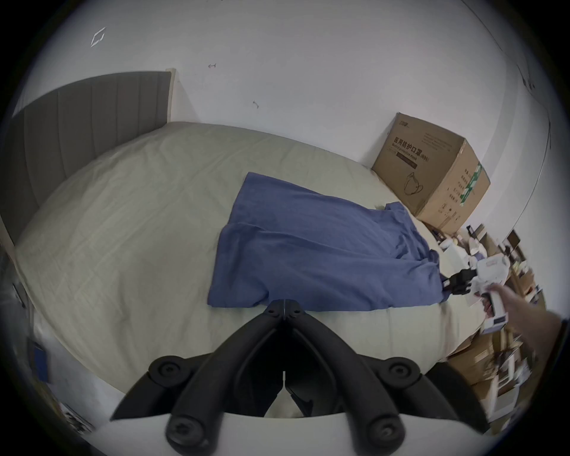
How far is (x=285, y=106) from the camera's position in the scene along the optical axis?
34.15 inches

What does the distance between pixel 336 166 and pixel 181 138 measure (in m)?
0.75

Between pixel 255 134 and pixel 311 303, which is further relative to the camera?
pixel 255 134

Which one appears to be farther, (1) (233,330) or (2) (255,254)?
(2) (255,254)

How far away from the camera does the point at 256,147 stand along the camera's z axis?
26.55 inches

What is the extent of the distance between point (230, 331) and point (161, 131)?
97.5 cm

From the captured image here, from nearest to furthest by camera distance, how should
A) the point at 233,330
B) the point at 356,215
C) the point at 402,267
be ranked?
the point at 233,330, the point at 402,267, the point at 356,215

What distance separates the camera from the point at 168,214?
0.883 ft

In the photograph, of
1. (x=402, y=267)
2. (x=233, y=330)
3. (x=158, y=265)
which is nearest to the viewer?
(x=233, y=330)

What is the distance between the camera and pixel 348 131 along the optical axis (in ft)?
3.21

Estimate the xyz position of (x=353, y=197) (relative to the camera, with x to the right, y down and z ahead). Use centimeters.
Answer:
(24.2, -11.2, 56.2)

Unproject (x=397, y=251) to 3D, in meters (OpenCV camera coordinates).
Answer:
(0.301, 0.062, 0.389)

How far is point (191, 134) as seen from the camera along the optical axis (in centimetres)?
64.5

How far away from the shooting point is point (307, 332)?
2.74 inches

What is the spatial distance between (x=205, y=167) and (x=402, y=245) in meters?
0.61

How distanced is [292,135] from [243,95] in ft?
1.35

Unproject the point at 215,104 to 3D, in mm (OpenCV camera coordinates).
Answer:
(-443, -790, 817)

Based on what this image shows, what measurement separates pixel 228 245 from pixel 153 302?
0.14m

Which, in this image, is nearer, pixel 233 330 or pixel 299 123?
pixel 233 330

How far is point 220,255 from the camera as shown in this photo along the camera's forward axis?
0.799 feet

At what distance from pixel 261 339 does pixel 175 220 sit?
28.2cm

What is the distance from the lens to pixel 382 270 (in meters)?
0.32

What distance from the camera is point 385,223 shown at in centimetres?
47.6
